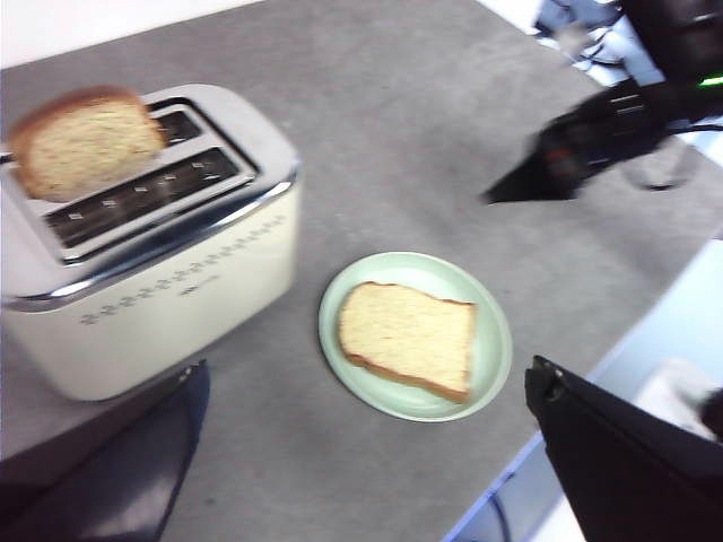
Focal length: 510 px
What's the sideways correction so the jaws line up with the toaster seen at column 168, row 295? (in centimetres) 15.5 cm to the left
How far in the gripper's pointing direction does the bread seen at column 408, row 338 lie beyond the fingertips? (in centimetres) ~36.7 cm
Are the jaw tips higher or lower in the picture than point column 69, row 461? higher
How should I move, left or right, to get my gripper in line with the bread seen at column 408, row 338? right
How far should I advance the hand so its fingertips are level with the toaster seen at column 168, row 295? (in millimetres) ~250 mm
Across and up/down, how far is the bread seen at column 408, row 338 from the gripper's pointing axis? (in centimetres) 4.1 cm to the right, 18.4 cm down
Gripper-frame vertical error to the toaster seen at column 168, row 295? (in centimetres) 8.4 cm down
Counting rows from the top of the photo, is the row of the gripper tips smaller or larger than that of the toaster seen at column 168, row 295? larger
